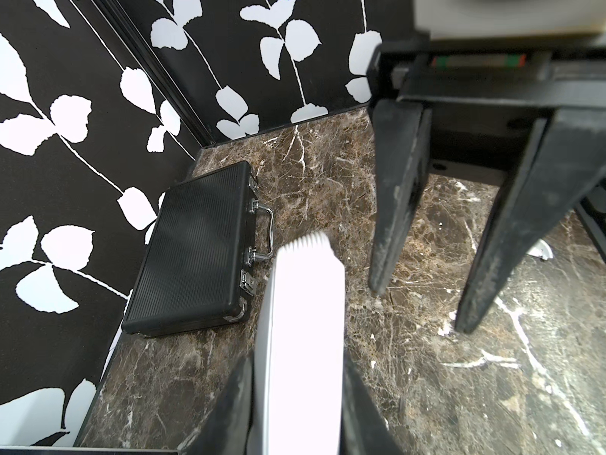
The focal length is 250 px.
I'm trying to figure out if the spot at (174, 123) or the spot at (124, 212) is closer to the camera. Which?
spot at (124, 212)
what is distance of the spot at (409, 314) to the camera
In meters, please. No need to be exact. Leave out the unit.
0.33
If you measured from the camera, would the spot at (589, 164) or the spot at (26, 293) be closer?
spot at (589, 164)
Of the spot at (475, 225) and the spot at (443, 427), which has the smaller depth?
spot at (443, 427)
